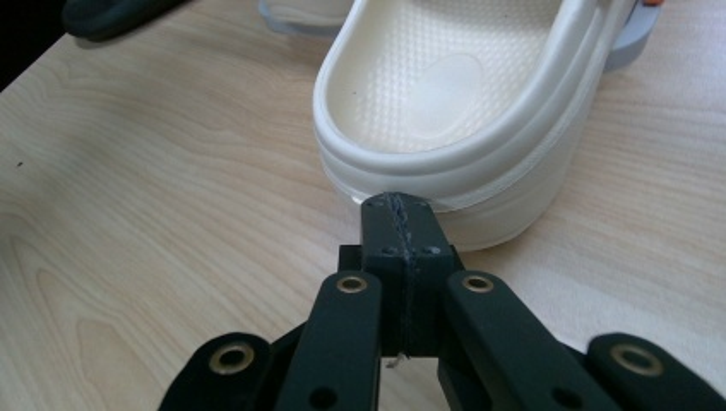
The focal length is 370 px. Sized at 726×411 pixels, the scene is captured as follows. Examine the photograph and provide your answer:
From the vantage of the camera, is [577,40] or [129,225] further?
[129,225]

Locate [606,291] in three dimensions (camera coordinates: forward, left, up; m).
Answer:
(0.124, -0.083, -0.029)

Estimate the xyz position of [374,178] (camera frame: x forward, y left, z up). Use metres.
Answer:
(0.105, -0.004, 0.008)

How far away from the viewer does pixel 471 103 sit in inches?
4.89

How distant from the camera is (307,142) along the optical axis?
0.202 metres

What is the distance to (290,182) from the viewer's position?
192mm

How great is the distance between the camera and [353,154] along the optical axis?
0.101 metres

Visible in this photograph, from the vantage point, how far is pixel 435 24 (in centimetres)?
15.0

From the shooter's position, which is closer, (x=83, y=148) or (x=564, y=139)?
(x=564, y=139)

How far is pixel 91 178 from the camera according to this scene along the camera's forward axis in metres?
0.250

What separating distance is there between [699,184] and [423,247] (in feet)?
0.393

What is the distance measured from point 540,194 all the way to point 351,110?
0.217 feet

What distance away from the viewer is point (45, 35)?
0.404 metres

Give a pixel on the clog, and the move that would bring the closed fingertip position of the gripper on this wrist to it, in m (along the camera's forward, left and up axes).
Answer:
(463, 103), offset (0.013, -0.025, 0.043)

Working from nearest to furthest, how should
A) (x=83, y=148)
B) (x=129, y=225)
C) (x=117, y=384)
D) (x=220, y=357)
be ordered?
1. (x=220, y=357)
2. (x=117, y=384)
3. (x=129, y=225)
4. (x=83, y=148)

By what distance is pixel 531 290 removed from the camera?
0.132 meters

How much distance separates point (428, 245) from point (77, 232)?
0.240m

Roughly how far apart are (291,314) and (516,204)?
10.1cm
